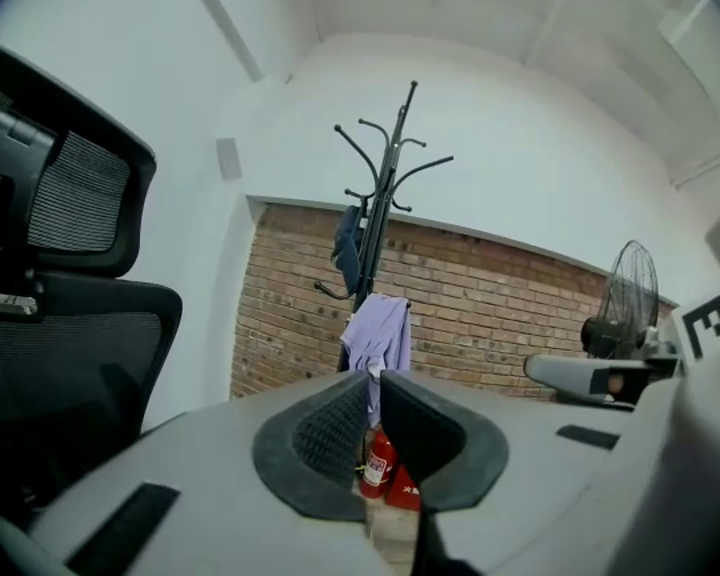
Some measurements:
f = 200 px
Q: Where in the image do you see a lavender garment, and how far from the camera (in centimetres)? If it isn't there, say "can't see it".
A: (376, 336), 46.3 centimeters
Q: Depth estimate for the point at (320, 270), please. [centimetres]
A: It's about 102.5 centimeters away.
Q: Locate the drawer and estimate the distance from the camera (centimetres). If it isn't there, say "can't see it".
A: can't see it
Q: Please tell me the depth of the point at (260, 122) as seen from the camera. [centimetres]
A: Approximately 87.7 centimeters.
